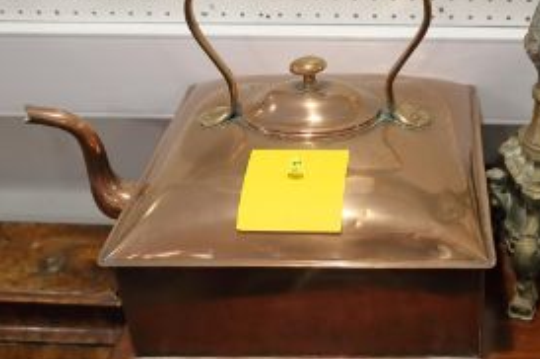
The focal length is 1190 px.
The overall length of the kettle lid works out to 4.4 inches.
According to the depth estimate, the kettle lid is 38.2 inches from the camera.
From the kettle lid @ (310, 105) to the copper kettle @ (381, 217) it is 5.0 inches.
